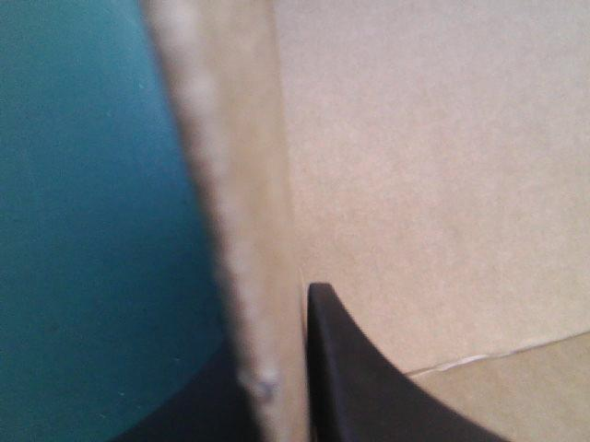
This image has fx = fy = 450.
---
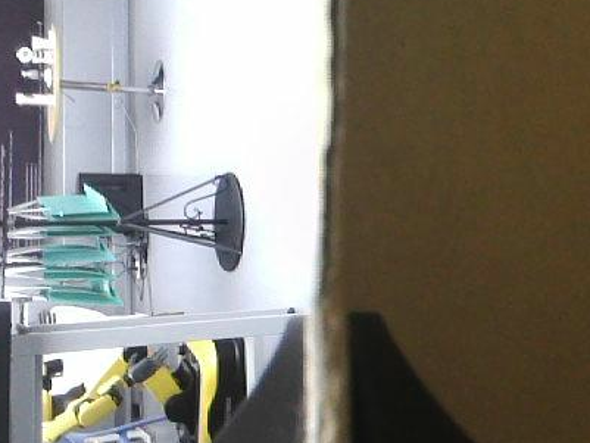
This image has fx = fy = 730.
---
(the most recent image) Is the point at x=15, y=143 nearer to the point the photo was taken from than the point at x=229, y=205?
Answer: No
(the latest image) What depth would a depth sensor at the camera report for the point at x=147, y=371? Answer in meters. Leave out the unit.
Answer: 3.412
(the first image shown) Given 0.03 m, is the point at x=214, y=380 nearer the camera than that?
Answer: No
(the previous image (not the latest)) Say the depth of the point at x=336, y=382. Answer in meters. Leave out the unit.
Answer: 0.073
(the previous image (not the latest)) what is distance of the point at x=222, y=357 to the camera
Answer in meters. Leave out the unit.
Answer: 0.082
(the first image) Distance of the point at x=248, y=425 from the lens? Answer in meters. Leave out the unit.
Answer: 0.061
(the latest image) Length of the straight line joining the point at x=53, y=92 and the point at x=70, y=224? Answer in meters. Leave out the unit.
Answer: 1.397
